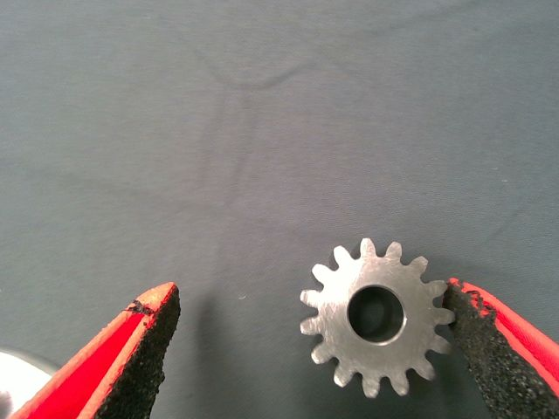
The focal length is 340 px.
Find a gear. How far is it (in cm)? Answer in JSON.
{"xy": [398, 353], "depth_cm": 8.7}
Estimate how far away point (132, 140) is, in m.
0.14
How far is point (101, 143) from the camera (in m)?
0.14
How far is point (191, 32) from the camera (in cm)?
14.4
